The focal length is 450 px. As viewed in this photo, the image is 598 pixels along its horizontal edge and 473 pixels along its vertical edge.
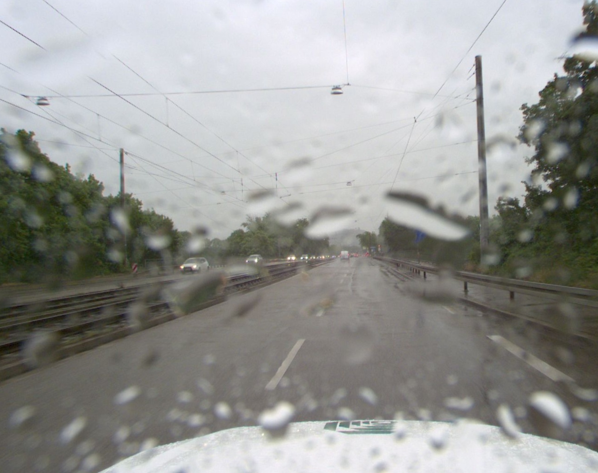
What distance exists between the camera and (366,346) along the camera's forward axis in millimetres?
6974

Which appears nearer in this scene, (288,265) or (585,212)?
(585,212)

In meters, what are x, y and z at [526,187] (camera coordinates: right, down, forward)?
(12.53, -2.62, 23.39)

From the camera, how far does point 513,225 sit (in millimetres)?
21651

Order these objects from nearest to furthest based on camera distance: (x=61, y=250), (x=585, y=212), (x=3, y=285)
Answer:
1. (x=585, y=212)
2. (x=3, y=285)
3. (x=61, y=250)

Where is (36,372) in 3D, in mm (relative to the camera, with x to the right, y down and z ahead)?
(-3349, 1762, 6328)

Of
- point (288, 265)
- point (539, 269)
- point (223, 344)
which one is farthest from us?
point (288, 265)

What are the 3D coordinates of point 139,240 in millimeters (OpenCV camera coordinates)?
(-17049, 506, 52598)

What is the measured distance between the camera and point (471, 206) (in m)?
26.1

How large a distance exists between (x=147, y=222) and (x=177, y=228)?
7800 mm

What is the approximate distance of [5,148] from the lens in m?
33.0

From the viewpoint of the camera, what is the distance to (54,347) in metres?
7.33

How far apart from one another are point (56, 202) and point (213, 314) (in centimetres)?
3147

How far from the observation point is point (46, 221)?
1422 inches

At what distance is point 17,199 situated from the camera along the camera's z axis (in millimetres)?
31128

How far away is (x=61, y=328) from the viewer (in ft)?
29.4

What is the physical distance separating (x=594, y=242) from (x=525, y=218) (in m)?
11.4

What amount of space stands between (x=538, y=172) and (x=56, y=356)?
74.4 feet

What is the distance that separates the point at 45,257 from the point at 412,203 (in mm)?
26336

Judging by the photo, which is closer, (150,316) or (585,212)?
(150,316)

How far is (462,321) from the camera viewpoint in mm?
9202

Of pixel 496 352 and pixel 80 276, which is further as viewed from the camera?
pixel 80 276

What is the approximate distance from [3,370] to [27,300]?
36.1ft
